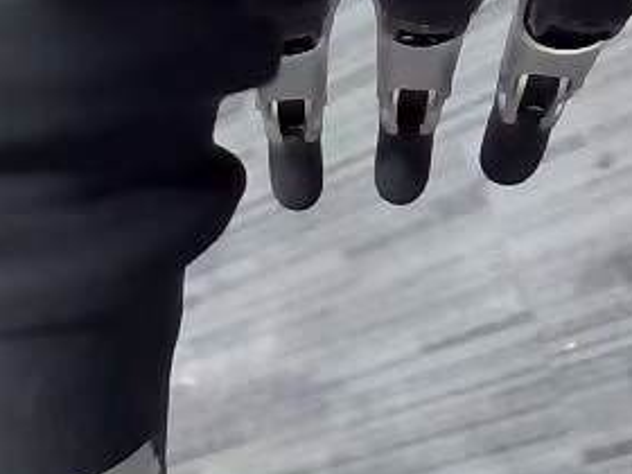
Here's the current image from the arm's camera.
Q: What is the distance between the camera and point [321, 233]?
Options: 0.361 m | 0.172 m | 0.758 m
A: 0.758 m
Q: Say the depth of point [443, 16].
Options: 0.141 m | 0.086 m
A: 0.141 m
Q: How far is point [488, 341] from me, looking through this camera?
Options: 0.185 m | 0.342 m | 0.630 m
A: 0.630 m
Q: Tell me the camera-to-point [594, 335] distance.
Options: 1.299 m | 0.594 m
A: 0.594 m
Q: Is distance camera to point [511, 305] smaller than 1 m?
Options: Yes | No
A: Yes
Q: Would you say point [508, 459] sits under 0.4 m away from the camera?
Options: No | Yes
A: No
